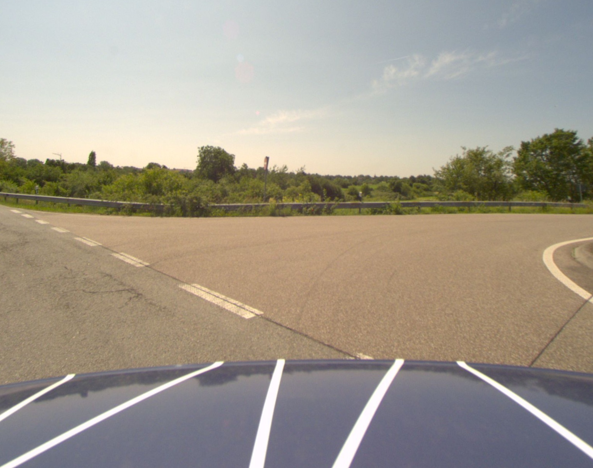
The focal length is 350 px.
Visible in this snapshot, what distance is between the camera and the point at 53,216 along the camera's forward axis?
1575 cm

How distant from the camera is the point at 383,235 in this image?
1096 centimetres

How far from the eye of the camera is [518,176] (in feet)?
126

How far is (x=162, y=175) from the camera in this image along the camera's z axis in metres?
20.7

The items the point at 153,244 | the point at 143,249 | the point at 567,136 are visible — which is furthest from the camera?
the point at 567,136

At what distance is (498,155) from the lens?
2806cm

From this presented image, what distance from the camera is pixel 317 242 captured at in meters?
9.66

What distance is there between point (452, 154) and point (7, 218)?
1278 inches

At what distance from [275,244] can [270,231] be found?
2501 millimetres

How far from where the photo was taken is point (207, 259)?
24.7 ft

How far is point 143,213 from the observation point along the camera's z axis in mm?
15691

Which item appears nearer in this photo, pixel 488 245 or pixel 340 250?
pixel 340 250

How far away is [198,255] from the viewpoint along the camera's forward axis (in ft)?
26.1

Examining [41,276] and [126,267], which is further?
[126,267]

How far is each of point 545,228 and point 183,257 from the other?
13.3 m

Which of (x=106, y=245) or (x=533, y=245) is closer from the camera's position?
(x=106, y=245)

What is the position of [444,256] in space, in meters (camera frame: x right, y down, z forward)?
(3.28, 0.46, 8.12)

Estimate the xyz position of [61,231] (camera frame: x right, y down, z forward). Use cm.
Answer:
(-794, -12, 1157)

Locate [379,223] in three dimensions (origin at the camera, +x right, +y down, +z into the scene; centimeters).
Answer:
(331, -50, 1431)

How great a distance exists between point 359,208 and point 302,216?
3330mm

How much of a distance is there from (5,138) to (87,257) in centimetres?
5965

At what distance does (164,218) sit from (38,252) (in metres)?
7.01

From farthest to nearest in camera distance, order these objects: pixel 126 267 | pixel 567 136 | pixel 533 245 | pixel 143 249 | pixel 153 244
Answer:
1. pixel 567 136
2. pixel 533 245
3. pixel 153 244
4. pixel 143 249
5. pixel 126 267
